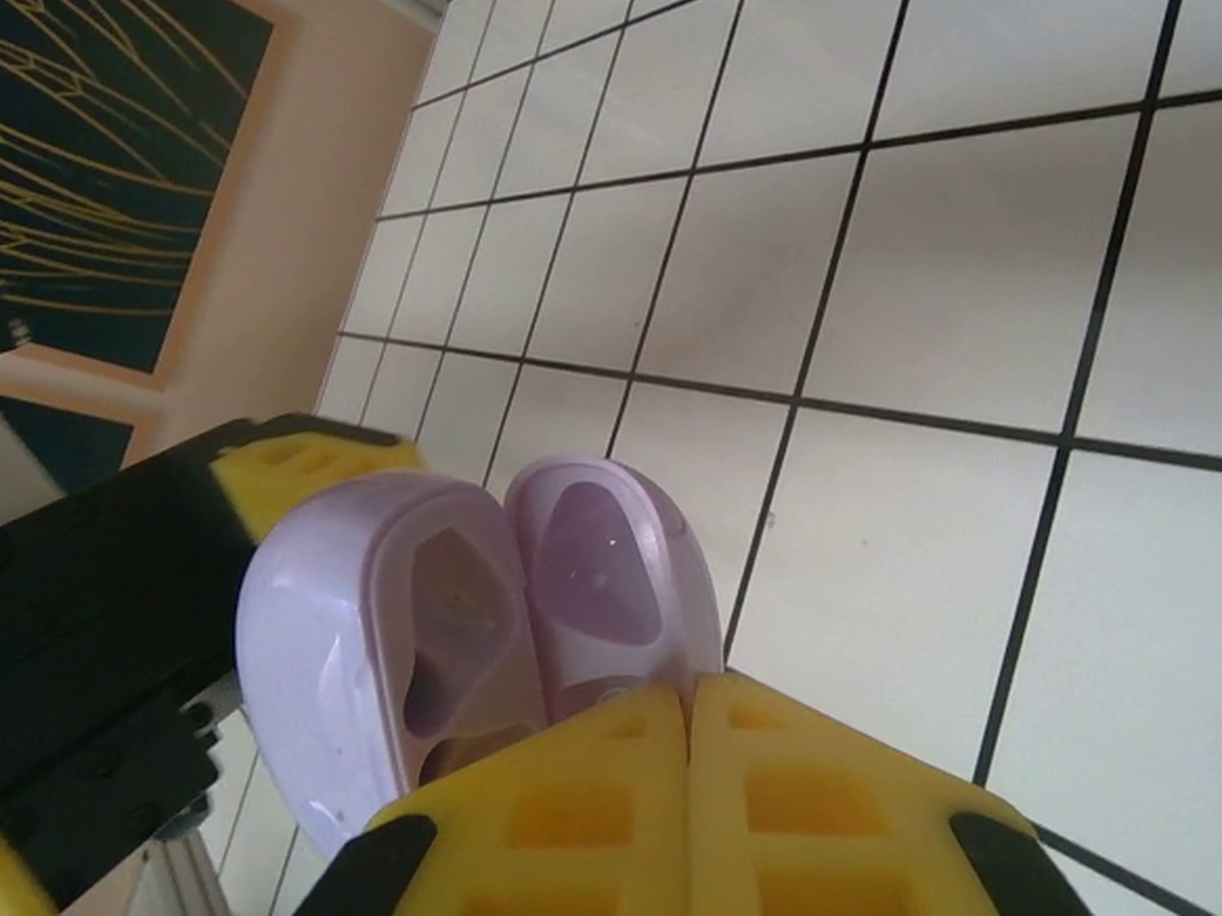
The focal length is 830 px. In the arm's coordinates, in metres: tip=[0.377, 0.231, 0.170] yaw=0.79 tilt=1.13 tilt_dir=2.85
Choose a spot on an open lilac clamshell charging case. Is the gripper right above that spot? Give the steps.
Open lilac clamshell charging case: at (449, 634)
Spot straight below the gripper: (1163, 772)
Gap right in the picture: about -0.011 m
Gap up in the picture: about 0.009 m
Picture right, in the arm's axes = (cos(yaw), sin(yaw)) = (cos(0.79), sin(0.79)) = (0.704, 0.710)
Picture up, in the arm's axes = (-sin(yaw), cos(yaw)) = (-0.710, 0.704)
Move = gap right * picture right + gap up * picture up = -0.011 * (0.704, 0.710) + 0.009 * (-0.710, 0.704) = (-0.014, -0.001) m
Target = tip + move = (0.377, 0.231) + (-0.014, -0.001) = (0.363, 0.230) m
Distance to move = sqrt((-0.014)^2 + (-0.001)^2) = 0.014 m
Lined up (within 0.02 m)? 0.014 < 0.02, so yes
